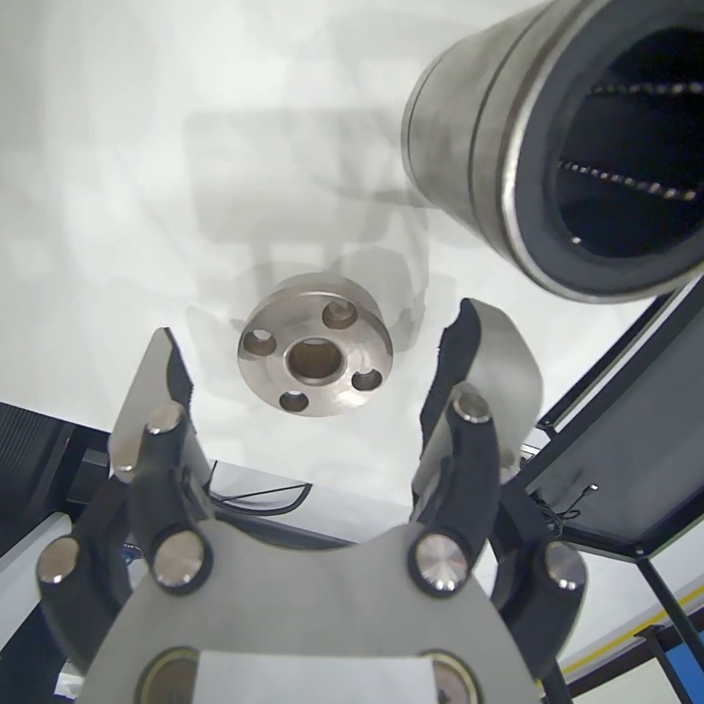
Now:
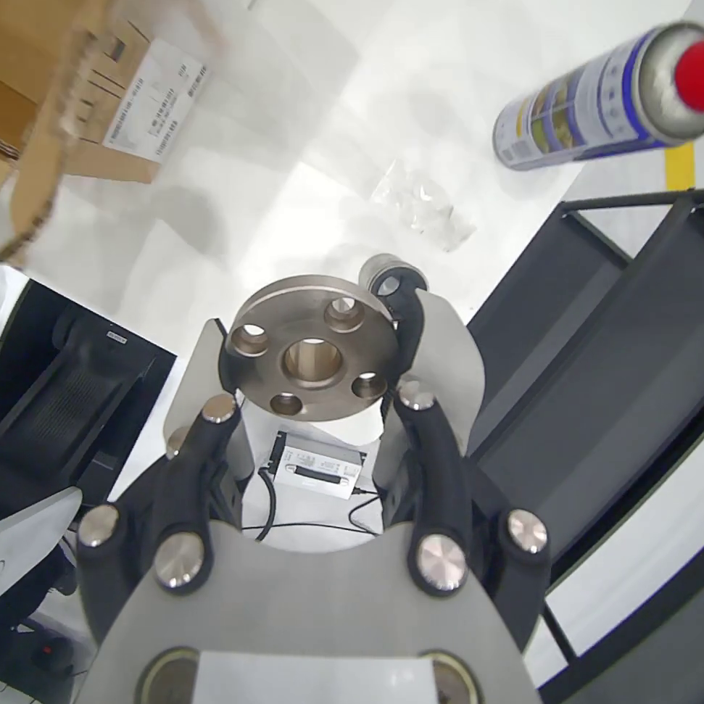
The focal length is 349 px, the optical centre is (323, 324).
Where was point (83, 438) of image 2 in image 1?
[49, 459]
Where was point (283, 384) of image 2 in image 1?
moved
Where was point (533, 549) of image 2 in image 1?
on the gripper
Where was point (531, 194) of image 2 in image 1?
out of view
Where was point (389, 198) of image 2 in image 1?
out of view
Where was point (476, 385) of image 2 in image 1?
moved
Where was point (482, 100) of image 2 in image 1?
out of view
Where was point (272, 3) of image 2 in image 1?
out of view
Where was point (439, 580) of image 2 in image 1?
on the gripper
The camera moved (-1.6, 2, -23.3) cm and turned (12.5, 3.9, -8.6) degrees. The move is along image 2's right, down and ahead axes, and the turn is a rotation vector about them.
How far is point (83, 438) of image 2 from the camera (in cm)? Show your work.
Same point in image 1: (49, 459)
Lens distortion: too large to triangulate
Depth ≈ 66.9 cm
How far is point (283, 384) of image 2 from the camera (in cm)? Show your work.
Same point in image 1: it moved, so can't triangulate
Depth ≈ 11.5 cm
